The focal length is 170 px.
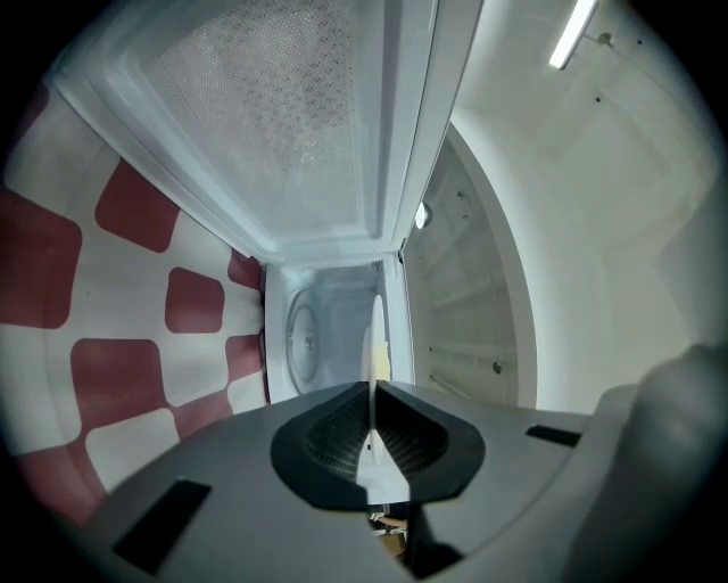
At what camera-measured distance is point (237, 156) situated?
9.5cm

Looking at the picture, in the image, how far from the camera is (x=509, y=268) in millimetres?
1168

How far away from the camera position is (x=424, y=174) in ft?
0.41

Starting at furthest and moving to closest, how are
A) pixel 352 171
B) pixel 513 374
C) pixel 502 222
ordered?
pixel 513 374 > pixel 502 222 > pixel 352 171

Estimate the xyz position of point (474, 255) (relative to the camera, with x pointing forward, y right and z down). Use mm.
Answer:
(2946, 2096, -769)

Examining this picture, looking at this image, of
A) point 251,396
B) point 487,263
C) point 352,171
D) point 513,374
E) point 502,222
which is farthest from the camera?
point 487,263

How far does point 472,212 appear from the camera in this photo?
9.080 feet

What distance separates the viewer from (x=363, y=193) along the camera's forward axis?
0.16 metres

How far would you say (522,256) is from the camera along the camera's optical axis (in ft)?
3.47

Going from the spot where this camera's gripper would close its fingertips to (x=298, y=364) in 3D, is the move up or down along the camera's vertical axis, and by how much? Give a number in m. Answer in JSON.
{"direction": "down", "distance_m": 0.079}

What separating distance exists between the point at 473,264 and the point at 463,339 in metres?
1.65

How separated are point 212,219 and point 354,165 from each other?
16.1 cm

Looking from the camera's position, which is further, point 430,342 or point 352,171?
point 430,342

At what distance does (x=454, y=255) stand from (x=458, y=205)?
1105 mm

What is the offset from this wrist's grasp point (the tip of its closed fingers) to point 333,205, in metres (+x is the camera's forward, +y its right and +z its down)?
(0.061, -0.043, -0.151)

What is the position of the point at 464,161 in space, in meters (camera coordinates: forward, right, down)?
(1.436, 1.074, -1.465)

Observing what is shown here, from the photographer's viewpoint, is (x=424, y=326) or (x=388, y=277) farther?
(x=424, y=326)

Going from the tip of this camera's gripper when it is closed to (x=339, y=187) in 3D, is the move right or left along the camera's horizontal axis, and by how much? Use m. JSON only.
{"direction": "left", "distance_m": 0.033}

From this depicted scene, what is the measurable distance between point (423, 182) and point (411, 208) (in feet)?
0.12

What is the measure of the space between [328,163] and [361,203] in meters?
0.06

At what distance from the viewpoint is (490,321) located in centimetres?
265.6

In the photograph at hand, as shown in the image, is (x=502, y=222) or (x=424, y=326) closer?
(x=502, y=222)

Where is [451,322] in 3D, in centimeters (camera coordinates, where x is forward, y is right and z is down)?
(394.2, 208.7, 67.1)

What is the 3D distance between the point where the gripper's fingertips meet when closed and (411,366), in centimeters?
16.1

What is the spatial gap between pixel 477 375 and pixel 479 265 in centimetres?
217.8

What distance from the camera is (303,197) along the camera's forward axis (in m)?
0.15

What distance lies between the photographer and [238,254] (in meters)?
0.22
